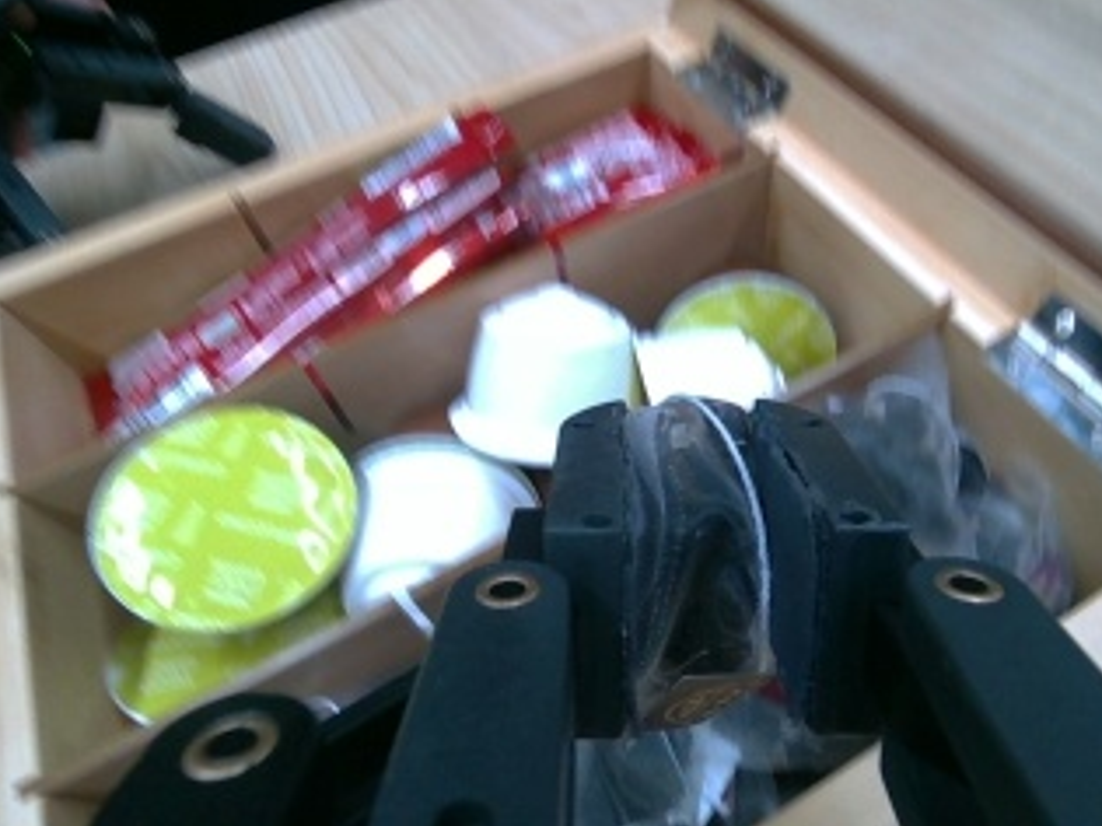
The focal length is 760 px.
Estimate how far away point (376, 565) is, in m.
0.168
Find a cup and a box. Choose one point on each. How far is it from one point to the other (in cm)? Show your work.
Cup: at (551, 348), depth ~ 18.1 cm
Box: at (865, 197), depth ~ 20.1 cm
Difference in the image plane ~ 9.1 cm
Depth difference = 20.1 - 18.1 = 2.0 cm
Distance = sqrt(difference in the image plane**2 + depth difference**2) = sqrt(9.1**2 + 2.0**2) = 9.3 cm
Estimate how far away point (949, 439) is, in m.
0.166
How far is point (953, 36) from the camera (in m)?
0.366
